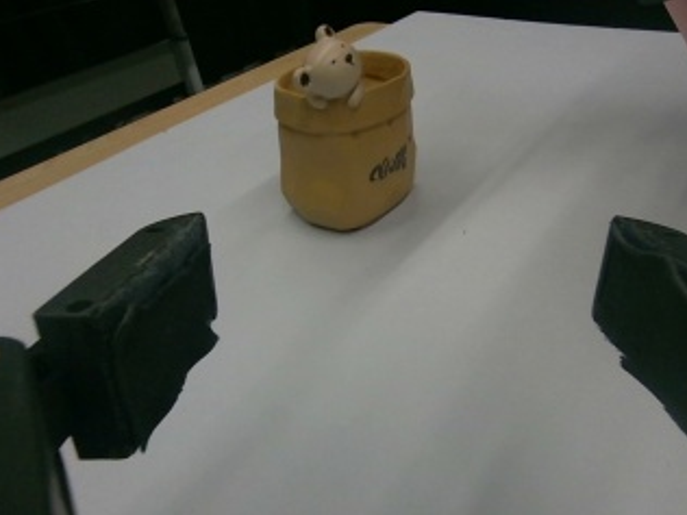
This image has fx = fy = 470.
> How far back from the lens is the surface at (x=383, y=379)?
approx. 7.7 in
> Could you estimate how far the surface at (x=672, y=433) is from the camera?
approx. 6.3 in
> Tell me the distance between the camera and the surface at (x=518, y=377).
approx. 7.3 in
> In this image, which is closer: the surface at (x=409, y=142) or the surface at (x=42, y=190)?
the surface at (x=409, y=142)
